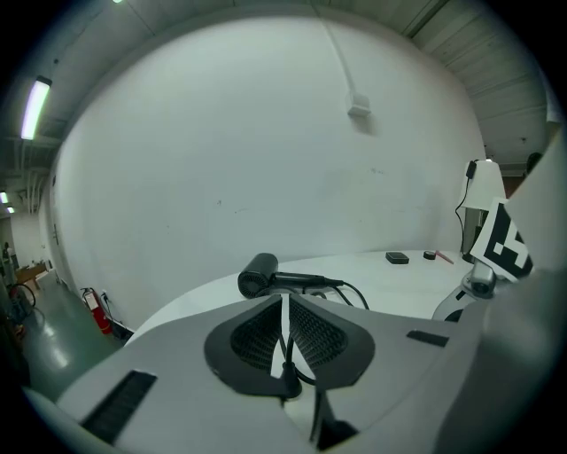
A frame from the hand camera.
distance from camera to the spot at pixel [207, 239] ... 0.458 m.
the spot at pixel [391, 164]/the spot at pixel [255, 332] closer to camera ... The spot at pixel [255, 332].
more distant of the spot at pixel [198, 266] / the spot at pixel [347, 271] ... The spot at pixel [198, 266].
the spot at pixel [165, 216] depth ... 0.435 m.
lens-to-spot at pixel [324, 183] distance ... 0.438 m.
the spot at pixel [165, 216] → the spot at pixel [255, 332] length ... 0.602 m.
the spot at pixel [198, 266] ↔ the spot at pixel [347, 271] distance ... 0.540 m.
